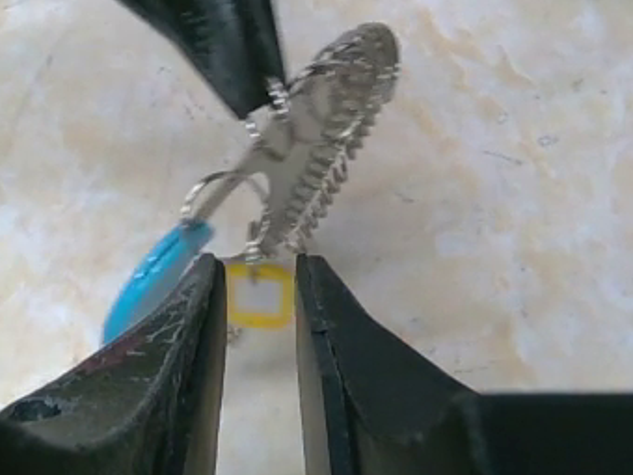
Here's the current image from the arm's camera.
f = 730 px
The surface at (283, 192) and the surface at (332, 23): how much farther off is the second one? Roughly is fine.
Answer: 19 cm
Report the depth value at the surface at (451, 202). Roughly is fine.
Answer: 36 cm
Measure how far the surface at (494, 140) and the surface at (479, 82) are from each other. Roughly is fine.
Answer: 3 cm
